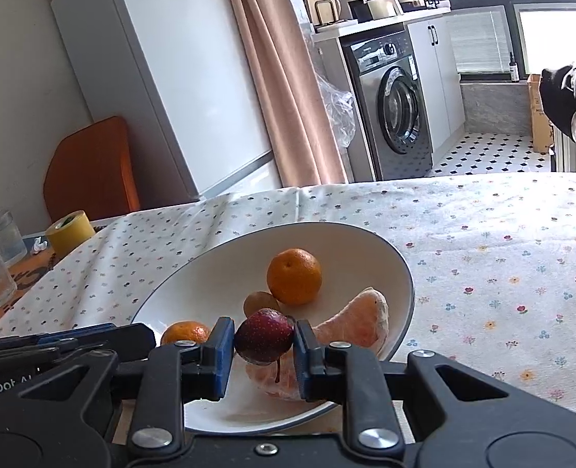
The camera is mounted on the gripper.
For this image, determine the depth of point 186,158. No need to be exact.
The camera is 104 cm from point 186,158.
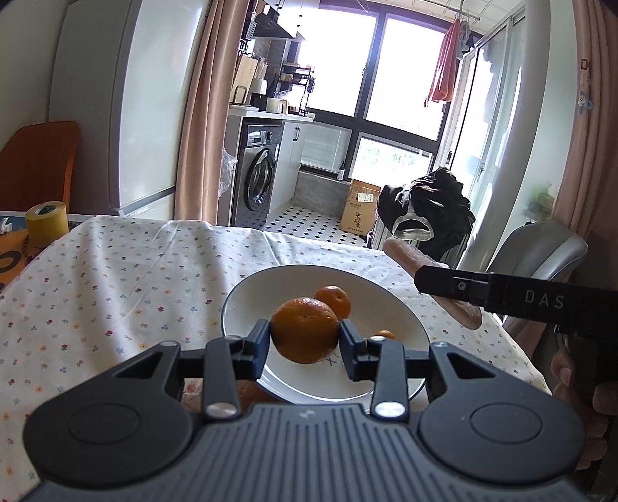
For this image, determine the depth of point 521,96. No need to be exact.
The camera is 83 cm from point 521,96.
